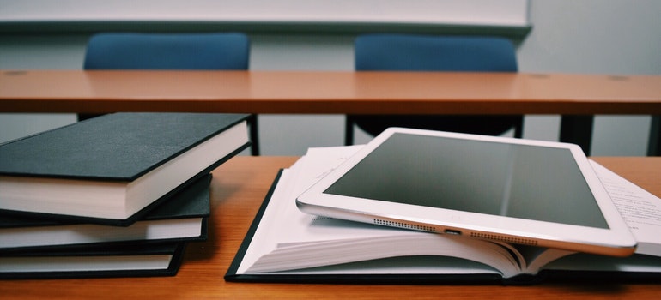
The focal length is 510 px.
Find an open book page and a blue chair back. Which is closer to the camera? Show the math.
Open book page: at (348, 237), depth ≈ 28.6 cm
Blue chair back: at (435, 63), depth ≈ 118.5 cm
Comparison: 28.6 < 118.5
Answer: open book page
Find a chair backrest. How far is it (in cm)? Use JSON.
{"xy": [167, 51], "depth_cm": 117.3}
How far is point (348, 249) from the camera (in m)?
0.289
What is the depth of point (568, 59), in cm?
167.5
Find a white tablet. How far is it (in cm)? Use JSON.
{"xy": [474, 189], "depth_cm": 32.0}
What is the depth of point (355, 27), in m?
1.549
